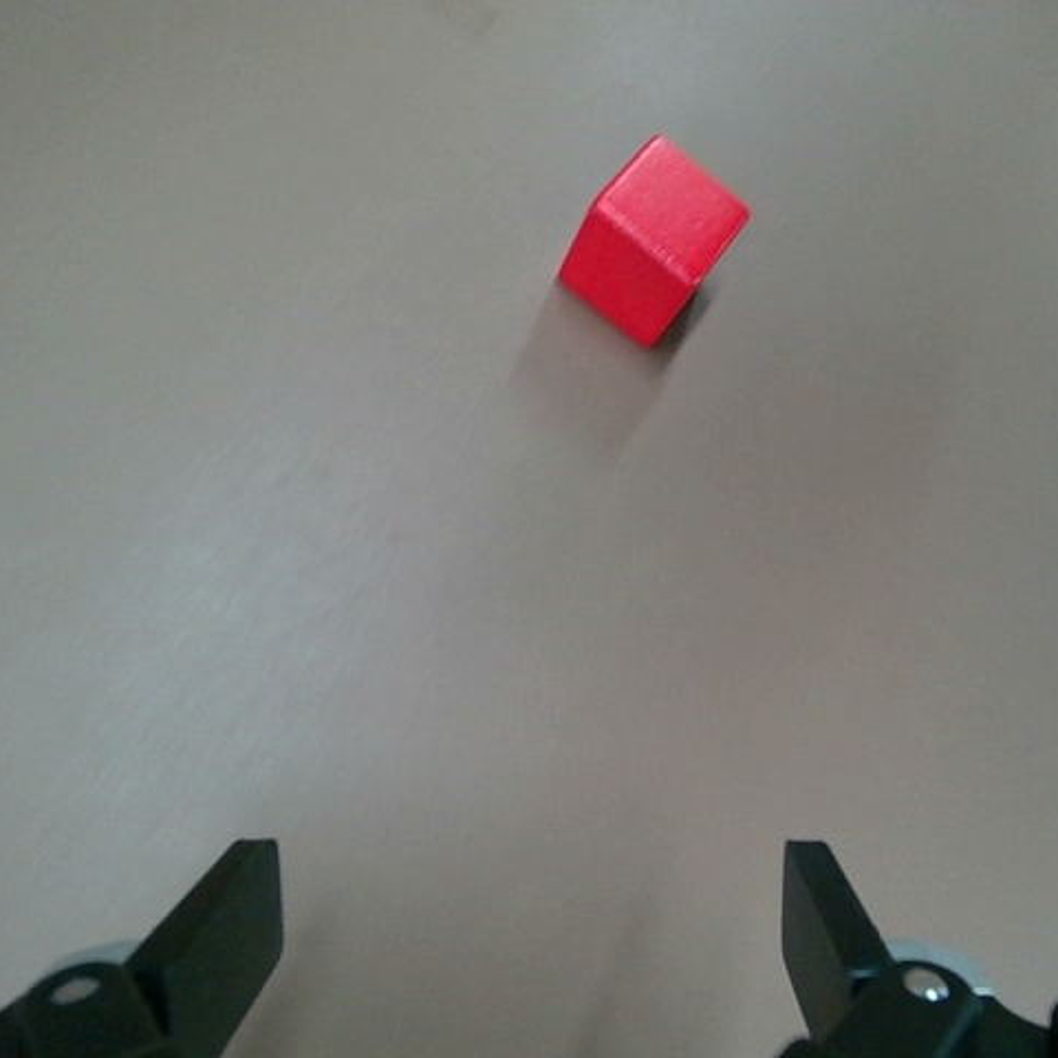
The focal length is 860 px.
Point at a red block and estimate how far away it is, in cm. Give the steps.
Position in the image: (660, 225)
Edge pixels: (597, 306), (705, 170)
Apparent size = √((705 - 597)² + (306 - 170)²) = 174 px
Physical size ≈ 6.6 cm
Depth = focal length · physical size / apparent size = 860 · 6.6 / 174 = 32.6 cm
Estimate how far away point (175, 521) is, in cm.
27.5
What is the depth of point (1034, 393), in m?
0.421
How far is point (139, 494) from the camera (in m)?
0.274
